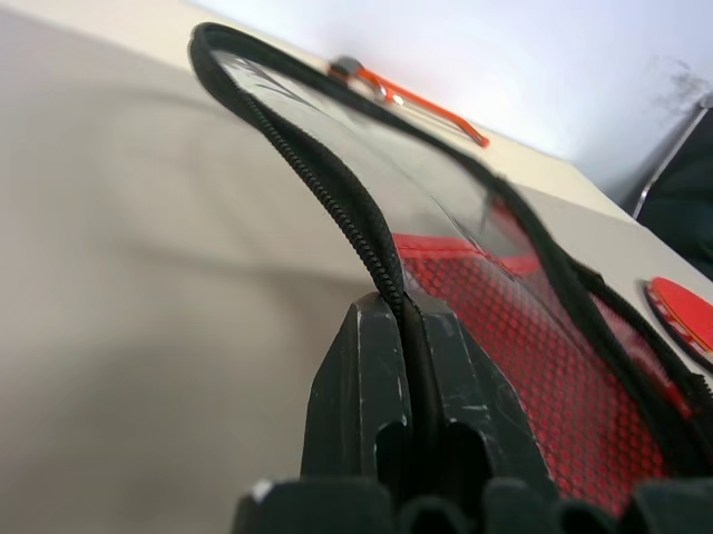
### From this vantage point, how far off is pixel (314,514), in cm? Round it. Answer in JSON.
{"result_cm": 5}

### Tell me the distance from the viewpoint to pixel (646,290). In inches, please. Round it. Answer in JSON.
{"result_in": 18}

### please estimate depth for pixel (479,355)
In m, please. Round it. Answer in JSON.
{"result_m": 0.07}

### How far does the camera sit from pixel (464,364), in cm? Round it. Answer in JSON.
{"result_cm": 7}

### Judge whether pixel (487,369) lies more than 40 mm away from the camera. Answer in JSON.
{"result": true}

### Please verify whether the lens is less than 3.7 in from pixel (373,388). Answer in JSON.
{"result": true}

